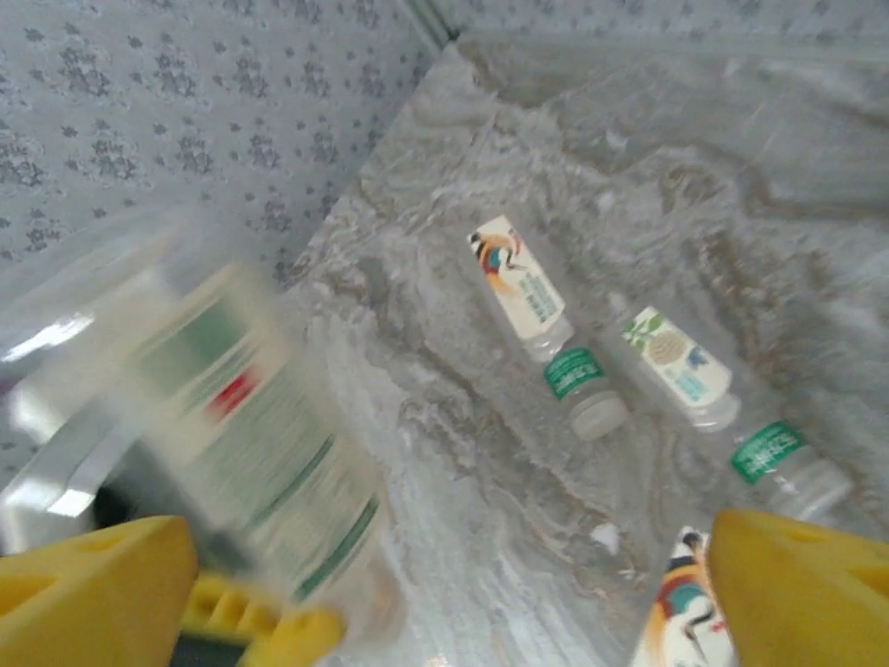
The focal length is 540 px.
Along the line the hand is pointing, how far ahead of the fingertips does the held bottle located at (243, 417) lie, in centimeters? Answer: Approx. 5.1 centimeters
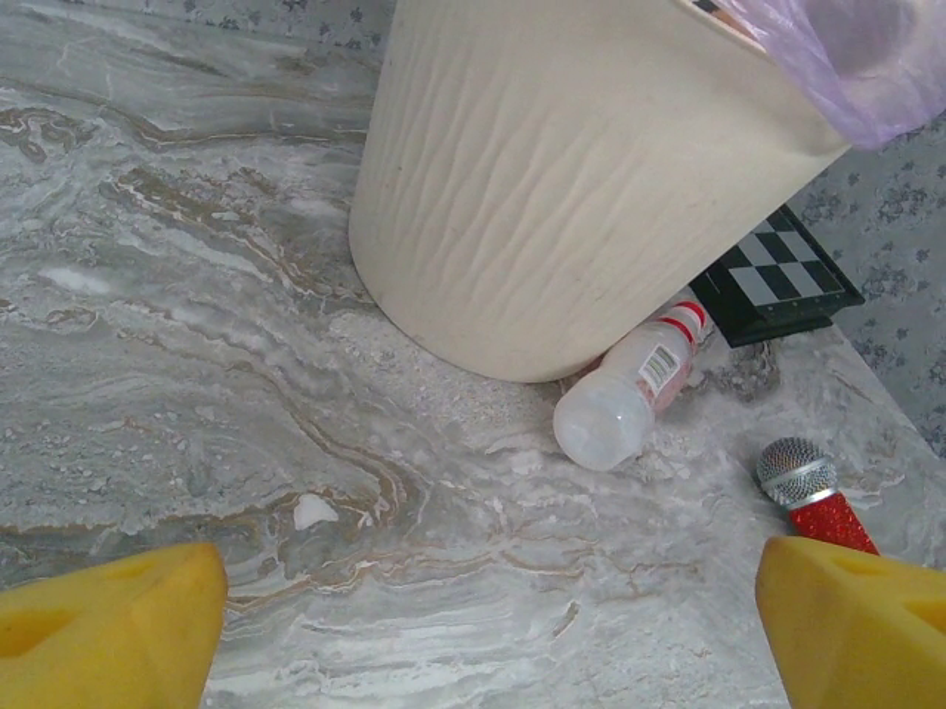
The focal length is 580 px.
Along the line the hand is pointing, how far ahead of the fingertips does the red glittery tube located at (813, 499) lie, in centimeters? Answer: Approx. 24.7 centimeters
